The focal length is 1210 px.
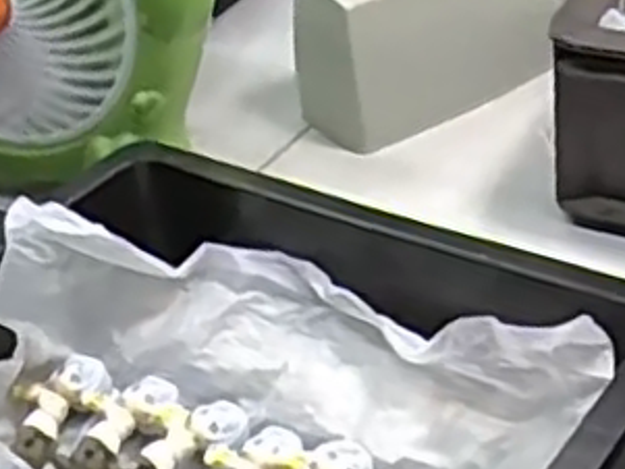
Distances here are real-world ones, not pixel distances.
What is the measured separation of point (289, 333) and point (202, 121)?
0.270m

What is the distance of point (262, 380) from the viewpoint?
556 mm

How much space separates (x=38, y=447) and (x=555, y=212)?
31.5 cm

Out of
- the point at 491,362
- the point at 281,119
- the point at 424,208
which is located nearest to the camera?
the point at 491,362

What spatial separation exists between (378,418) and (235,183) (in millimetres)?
157

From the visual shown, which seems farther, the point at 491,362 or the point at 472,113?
the point at 472,113

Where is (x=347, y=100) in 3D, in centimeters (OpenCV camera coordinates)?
(2.2, -8.1, 74.3)

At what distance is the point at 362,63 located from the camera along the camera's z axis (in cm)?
73.2

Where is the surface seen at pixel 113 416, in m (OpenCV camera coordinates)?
(-0.089, 0.082, 0.546)

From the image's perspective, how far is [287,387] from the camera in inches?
21.37

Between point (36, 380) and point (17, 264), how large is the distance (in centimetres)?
5.7

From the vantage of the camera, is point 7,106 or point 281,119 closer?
point 7,106

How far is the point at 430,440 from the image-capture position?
1.657 ft

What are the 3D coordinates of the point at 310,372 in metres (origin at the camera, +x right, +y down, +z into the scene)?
(-0.001, 0.062, 0.543)

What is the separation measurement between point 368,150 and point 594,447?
1.242 ft

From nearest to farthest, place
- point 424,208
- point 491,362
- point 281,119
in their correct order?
point 491,362 → point 424,208 → point 281,119

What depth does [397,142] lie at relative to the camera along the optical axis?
763mm

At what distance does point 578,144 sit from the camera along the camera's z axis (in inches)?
25.26

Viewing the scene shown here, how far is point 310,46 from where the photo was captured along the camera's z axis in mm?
756

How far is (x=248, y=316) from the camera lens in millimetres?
568

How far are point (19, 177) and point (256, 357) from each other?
0.290 metres

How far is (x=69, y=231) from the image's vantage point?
1.835ft
